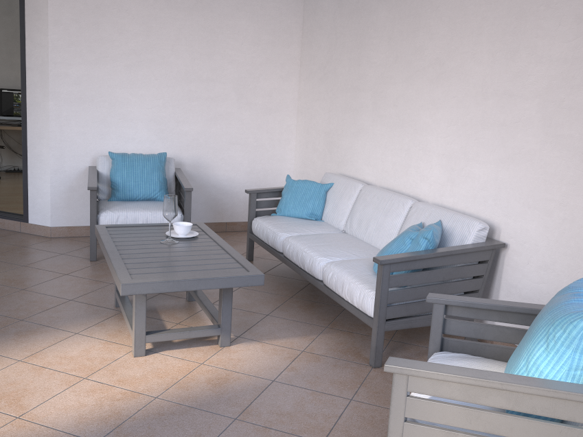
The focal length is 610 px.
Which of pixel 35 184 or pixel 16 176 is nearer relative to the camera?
pixel 35 184

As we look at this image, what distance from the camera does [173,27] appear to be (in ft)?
17.9

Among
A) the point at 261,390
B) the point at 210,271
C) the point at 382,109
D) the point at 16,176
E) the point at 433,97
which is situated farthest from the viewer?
the point at 16,176

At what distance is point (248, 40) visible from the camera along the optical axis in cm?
576

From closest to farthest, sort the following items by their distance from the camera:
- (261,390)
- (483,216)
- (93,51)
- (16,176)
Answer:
1. (261,390)
2. (483,216)
3. (93,51)
4. (16,176)

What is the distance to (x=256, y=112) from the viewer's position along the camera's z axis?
19.5ft

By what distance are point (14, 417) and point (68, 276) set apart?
194 centimetres

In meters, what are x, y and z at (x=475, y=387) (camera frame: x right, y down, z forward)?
(0.54, 0.49, 1.78)

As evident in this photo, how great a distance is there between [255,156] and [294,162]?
0.42 m

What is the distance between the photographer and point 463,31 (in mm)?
3694

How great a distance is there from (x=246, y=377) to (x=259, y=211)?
7.20 ft

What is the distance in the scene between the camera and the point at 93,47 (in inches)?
207

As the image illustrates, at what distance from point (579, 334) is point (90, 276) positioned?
3532 millimetres

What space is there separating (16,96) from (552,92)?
8.45m

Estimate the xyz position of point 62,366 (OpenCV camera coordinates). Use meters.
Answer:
(-1.12, 0.73, 3.05)

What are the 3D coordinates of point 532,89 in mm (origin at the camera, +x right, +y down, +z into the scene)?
(1284, -688, 3191)

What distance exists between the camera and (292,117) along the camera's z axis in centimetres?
608

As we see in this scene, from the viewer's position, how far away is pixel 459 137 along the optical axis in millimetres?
3765

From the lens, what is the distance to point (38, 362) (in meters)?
3.08

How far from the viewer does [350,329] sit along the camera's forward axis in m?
3.72

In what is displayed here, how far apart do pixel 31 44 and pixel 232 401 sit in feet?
12.6

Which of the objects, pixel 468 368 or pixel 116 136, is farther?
pixel 116 136
